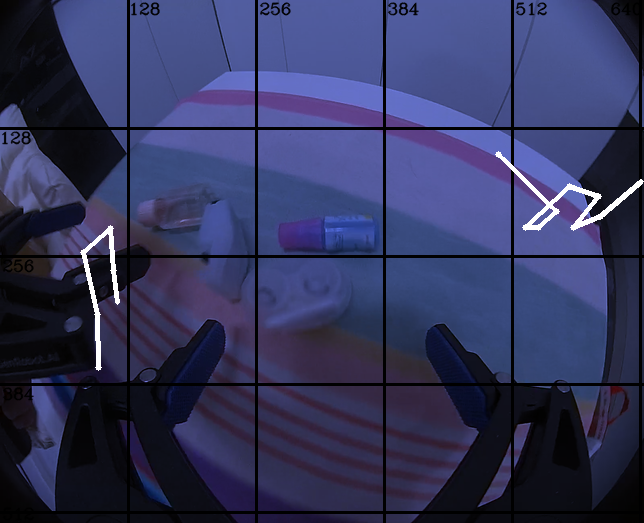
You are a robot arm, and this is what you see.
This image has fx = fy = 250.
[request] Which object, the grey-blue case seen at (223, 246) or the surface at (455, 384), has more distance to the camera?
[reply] The grey-blue case seen at (223, 246) is deeper.
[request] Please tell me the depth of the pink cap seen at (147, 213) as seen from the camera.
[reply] It's about 14.4 cm away.
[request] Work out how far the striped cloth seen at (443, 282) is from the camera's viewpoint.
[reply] It's about 13.6 cm away.
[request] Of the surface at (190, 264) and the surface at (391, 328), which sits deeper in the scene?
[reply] It's the surface at (190, 264).
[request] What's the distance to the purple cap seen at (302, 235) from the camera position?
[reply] Maybe 13.7 cm.
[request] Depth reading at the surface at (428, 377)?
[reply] About 11.3 cm from the camera.
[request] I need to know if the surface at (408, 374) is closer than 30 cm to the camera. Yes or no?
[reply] Yes.
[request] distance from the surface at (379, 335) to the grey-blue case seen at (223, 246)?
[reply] It comes to 9.3 cm.
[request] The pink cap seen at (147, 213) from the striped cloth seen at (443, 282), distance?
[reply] My estimate is 20.3 cm.
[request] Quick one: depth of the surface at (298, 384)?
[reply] That's 11.6 cm.
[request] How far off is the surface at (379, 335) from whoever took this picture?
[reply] It's 12.5 cm away.
